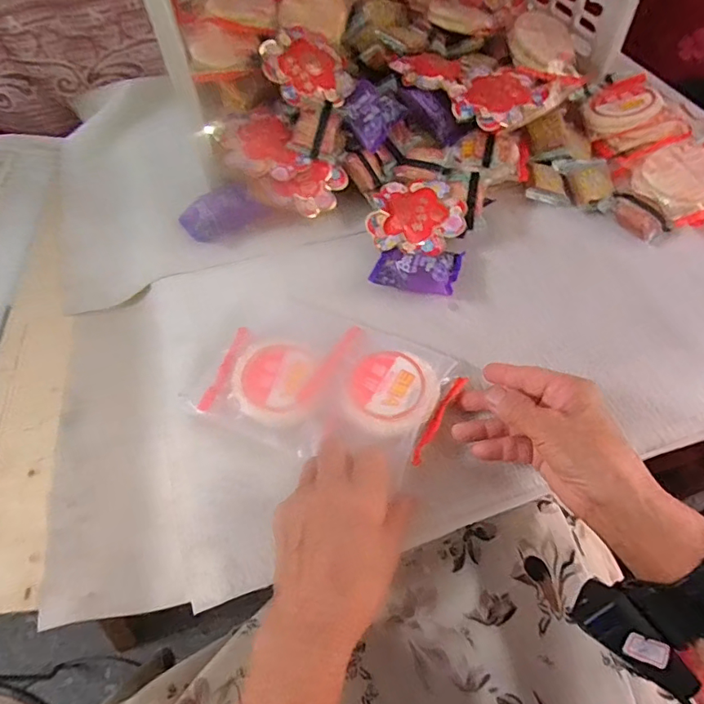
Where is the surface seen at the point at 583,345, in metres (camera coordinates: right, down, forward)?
(0.209, -0.006, 0.443)

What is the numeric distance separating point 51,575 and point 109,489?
71mm

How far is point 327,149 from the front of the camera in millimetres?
511

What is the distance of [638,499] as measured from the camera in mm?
284

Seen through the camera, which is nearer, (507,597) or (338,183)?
(507,597)

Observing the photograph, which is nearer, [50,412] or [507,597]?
[507,597]

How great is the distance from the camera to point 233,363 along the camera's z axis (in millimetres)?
420

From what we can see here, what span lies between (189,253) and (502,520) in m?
0.391

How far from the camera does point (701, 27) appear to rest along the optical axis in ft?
2.585

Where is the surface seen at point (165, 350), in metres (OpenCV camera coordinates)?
(-0.171, -0.001, 0.450)

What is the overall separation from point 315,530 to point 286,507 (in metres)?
0.032

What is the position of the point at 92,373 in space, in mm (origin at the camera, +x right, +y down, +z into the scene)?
(-244, 20, 460)

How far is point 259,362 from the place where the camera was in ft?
1.362

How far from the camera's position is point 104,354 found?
46.8cm

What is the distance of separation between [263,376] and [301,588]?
0.575 ft

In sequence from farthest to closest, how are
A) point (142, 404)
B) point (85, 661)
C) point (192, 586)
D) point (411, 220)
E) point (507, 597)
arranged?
point (85, 661)
point (411, 220)
point (142, 404)
point (507, 597)
point (192, 586)

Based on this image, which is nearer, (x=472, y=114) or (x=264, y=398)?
(x=264, y=398)

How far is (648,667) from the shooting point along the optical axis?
0.934 ft

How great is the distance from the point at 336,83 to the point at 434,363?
1.110 feet

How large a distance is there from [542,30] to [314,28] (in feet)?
0.847

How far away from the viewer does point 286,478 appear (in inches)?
14.73

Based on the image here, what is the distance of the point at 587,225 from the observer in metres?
0.511

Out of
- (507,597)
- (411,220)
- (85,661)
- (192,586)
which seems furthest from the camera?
(85,661)
